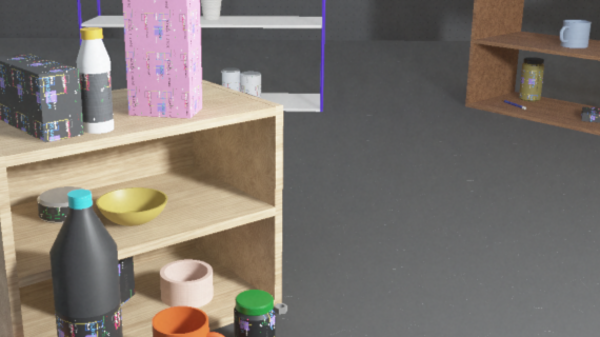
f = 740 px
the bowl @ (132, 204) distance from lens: 1.20 m.
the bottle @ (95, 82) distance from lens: 1.00 m.
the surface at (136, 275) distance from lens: 1.36 m.
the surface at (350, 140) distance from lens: 2.26 m.
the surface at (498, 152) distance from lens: 2.18 m.
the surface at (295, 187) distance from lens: 1.86 m.
